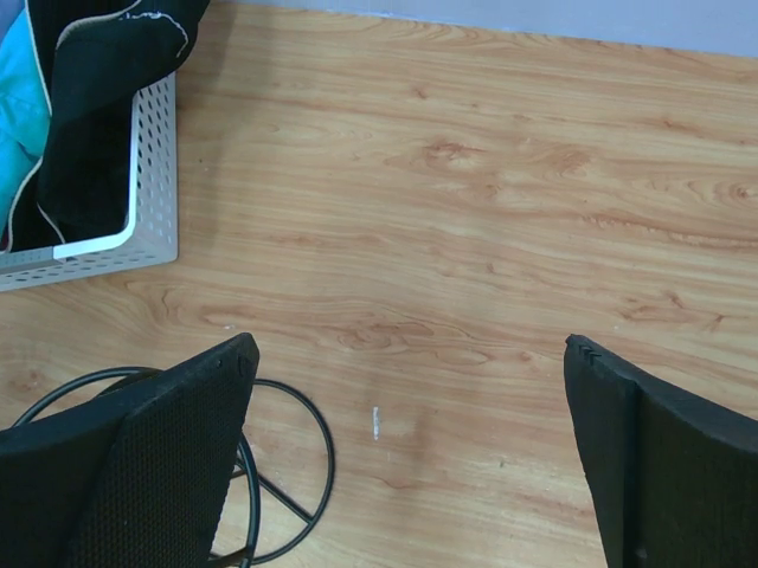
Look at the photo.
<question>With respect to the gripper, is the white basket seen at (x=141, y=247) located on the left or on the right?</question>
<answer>Left for the white basket seen at (x=141, y=247).</answer>
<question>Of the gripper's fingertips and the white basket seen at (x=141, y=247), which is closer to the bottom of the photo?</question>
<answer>The gripper's fingertips are closer to the bottom edge than the white basket seen at (x=141, y=247).</answer>
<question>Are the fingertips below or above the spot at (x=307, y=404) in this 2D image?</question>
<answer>The fingertips appear above the spot at (x=307, y=404) in the 2D image.</answer>
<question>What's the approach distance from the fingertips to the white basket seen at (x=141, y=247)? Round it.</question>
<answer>Close to 21 cm.</answer>
